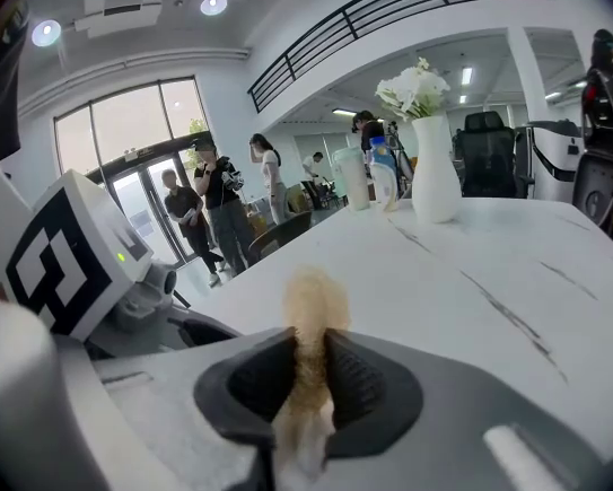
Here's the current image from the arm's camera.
[request] Which is nearer to us in this shot, point (353, 343) or point (309, 298)?
(1) point (309, 298)
(2) point (353, 343)
[reply] (2) point (353, 343)
[request] depth check: point (331, 359) vs point (434, 227), which is farther
(1) point (331, 359)
(2) point (434, 227)
[reply] (2) point (434, 227)
[request] Say the depth of the tan fuzzy scrubber at (314, 300).
(1) 0.103 m
(2) 0.216 m
[reply] (1) 0.103 m
[request] Please report the distance between the lens and point (279, 97).
(1) 1.745 m
(2) 3.009 m
[reply] (2) 3.009 m
[request] distance camera point (307, 386)
(1) 0.132 m
(2) 0.094 m
[reply] (2) 0.094 m
[request] Using depth, how far is point (307, 386) from point (279, 97)?
(1) 4.457 m
(2) 9.775 m
(3) 2.032 m
[reply] (1) 4.457 m
[request] How far does point (292, 181) lie from the point of view of this shot?
(1) 2.868 m
(2) 4.593 m
[reply] (2) 4.593 m
